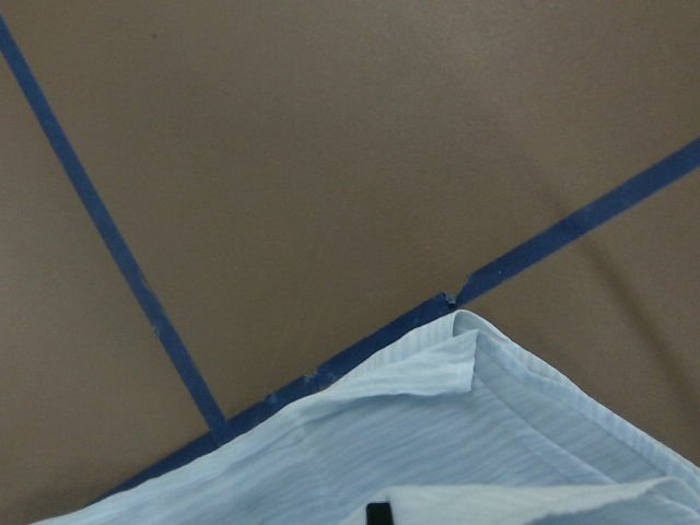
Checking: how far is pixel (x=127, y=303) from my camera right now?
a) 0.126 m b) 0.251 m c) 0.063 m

b

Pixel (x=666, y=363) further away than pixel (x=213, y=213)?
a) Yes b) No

b

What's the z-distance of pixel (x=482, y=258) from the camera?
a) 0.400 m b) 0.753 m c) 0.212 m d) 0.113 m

c

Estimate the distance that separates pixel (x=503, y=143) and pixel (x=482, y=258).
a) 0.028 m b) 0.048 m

b

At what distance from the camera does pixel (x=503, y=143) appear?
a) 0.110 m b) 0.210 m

b

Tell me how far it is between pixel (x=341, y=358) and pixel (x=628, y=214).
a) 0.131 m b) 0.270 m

a

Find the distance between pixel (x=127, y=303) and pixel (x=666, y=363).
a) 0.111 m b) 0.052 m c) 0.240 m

c

